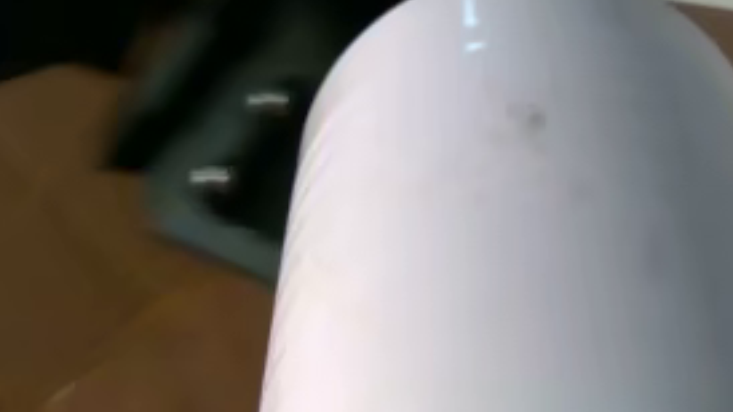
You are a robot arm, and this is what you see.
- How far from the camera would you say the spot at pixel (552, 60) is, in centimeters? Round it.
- I'd estimate 10 centimeters.
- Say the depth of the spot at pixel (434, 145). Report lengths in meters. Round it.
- Approximately 0.09 meters.
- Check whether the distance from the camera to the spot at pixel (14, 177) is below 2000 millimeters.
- Yes
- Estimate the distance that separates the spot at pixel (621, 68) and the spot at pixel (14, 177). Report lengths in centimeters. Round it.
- Just about 88 centimeters.
